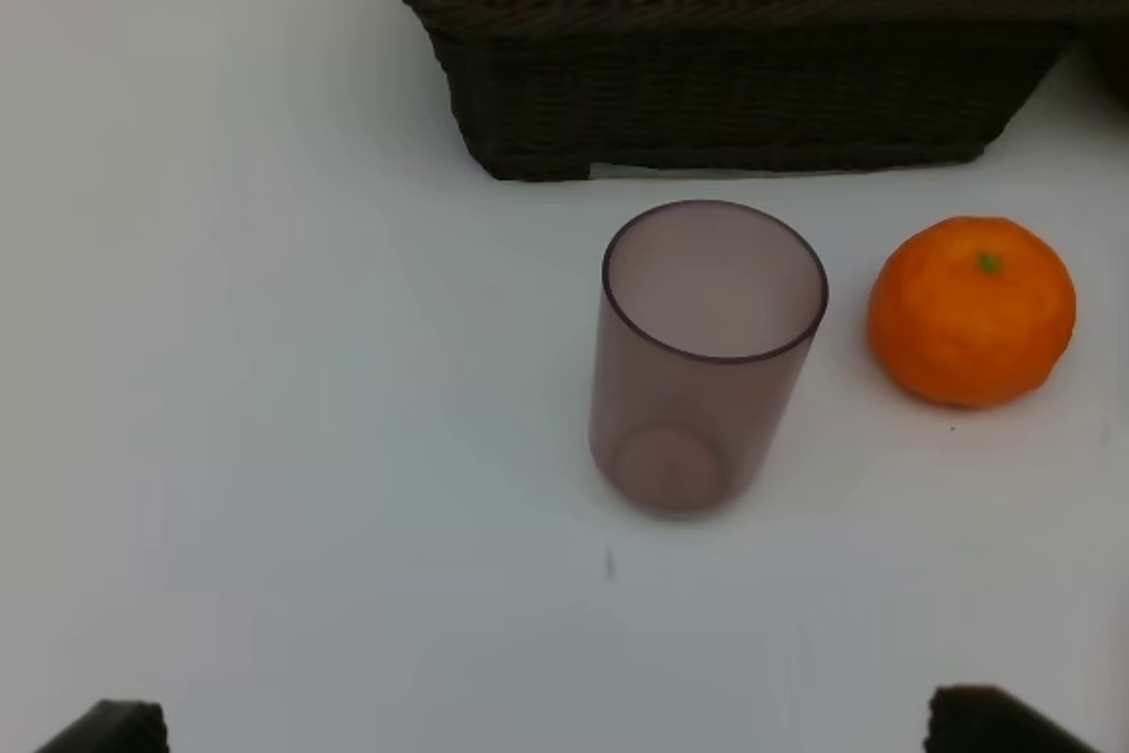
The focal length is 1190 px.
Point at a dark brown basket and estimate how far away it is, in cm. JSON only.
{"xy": [737, 102], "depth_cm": 49.1}
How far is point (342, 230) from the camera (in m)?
0.513
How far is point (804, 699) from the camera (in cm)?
39.1
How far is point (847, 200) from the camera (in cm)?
52.1
